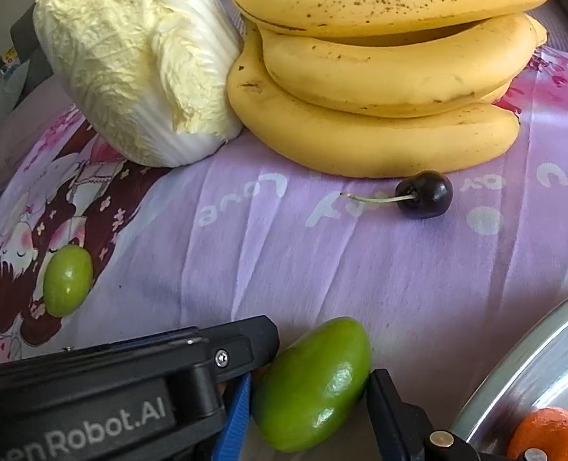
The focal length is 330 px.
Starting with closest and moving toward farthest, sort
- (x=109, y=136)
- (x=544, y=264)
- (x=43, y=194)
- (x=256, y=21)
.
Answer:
(x=544, y=264) < (x=256, y=21) < (x=109, y=136) < (x=43, y=194)

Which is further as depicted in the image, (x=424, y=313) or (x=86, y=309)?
(x=86, y=309)

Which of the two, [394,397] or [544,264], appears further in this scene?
[544,264]

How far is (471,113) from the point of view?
0.476 ft

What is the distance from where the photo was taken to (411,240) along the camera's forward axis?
0.141m

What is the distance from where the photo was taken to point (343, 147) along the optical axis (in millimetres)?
161

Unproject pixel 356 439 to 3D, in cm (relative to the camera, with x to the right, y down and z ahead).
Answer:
(2.8, 8.0, 10.5)

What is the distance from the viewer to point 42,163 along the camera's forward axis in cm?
36.5

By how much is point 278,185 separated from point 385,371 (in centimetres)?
11.6

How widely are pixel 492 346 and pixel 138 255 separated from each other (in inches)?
7.96

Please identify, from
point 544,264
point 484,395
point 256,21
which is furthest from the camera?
point 256,21

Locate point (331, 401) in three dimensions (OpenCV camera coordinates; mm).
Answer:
(15, 55, 94)

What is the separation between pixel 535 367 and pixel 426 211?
8.2 centimetres

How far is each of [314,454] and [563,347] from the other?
0.348 ft

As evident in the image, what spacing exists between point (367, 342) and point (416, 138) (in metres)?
0.103

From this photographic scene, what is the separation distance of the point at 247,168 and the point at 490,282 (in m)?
0.147

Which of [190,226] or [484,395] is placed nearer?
[484,395]

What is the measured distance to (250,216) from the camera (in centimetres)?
17.8

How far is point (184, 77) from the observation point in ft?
0.411

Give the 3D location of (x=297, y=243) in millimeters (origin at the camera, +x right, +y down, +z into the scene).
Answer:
(7, 6, 161)

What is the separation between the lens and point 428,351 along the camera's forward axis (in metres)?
0.113

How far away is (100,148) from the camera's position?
304 millimetres

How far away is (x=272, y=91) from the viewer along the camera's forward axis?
167 mm
